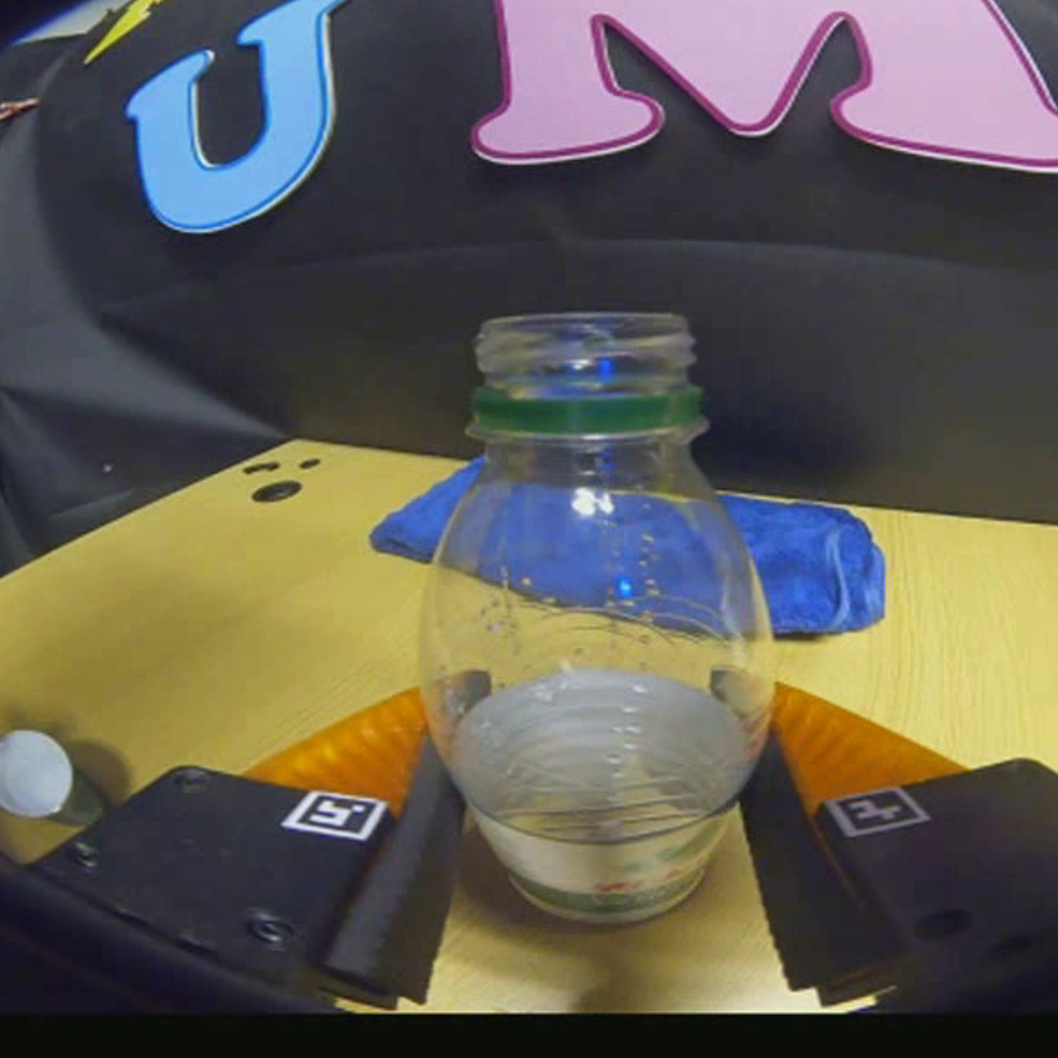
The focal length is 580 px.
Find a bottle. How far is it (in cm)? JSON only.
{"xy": [590, 628], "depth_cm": 8.9}
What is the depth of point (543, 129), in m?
0.292
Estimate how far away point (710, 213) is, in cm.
30.4
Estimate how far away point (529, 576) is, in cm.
9.0
